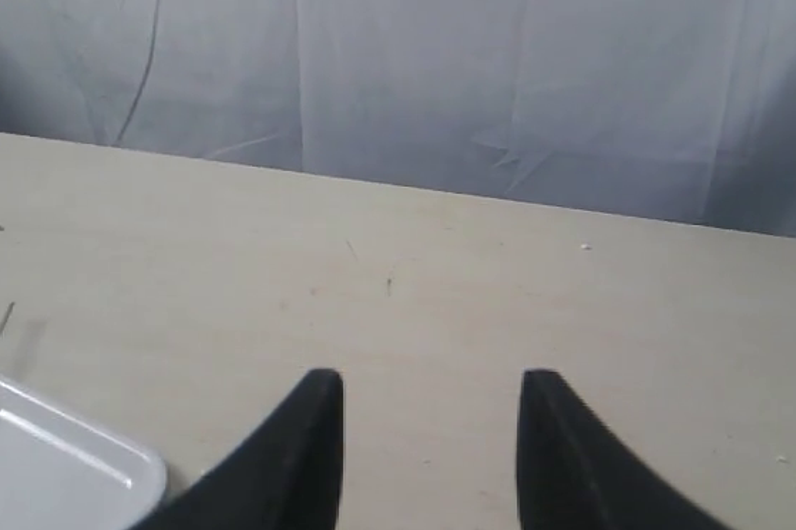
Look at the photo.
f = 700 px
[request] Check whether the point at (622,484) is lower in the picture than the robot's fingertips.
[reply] Yep.
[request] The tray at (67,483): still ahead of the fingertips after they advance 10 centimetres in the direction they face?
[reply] Yep.
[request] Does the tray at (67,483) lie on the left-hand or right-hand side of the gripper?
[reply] left
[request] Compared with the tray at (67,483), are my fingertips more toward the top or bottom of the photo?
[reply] Top.
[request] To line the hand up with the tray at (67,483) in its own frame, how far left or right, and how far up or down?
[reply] Left by 17.9 centimetres and down by 16.5 centimetres.
